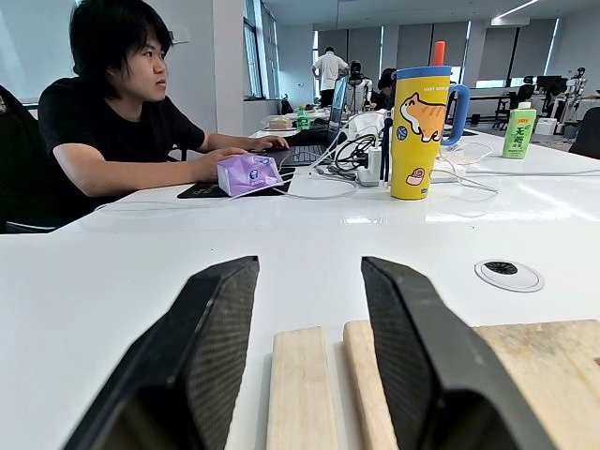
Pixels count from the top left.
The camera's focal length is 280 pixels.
<question>Compute the norm of the vector from the spot at pixel <229, 210> to the thin crossbar @ <300, 394>.
a: 11.4 inches
b: 16.3 inches
c: 33.6 inches
d: 23.4 inches</question>
<answer>b</answer>
<question>Looking at this photo, would you say the spot at pixel <232, 175> is nearer to the camera than the thin crossbar @ <300, 394>?
a: Yes
b: No</question>
<answer>b</answer>
<question>how far apart the spot at pixel <574, 337> and the spot at pixel <562, 337>
(Unit: inches)</question>
<answer>0.3 inches.</answer>
<question>Check: the spot at pixel <229, 210> nearer than 10 inches to camera?
a: Yes
b: No</question>
<answer>b</answer>
<question>what is distance of the spot at pixel <574, 337> to the camera
a: 3.8 inches
b: 7.1 inches
c: 13.1 inches</question>
<answer>b</answer>
